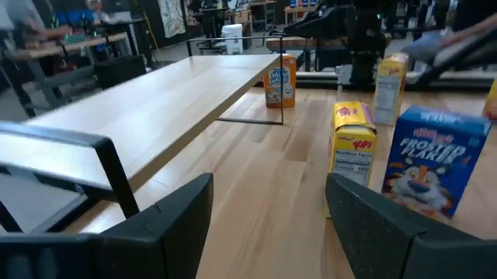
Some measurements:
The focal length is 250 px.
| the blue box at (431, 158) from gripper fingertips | 0.227 m. |
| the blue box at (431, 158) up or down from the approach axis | Down. |
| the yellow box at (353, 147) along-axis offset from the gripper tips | 0.137 m. |
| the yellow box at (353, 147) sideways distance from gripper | Right: 0.092 m. |
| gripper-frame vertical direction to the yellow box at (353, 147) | Down. |
